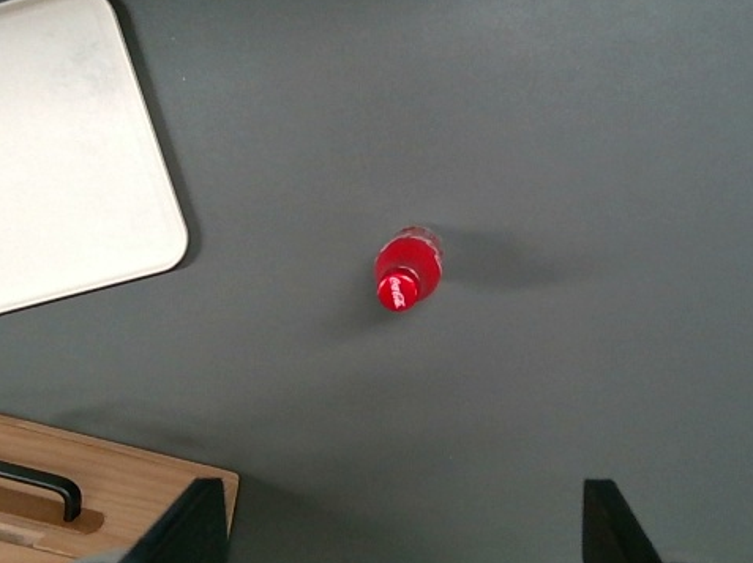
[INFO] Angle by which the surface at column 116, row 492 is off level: 88 deg
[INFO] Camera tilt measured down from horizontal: 77 deg
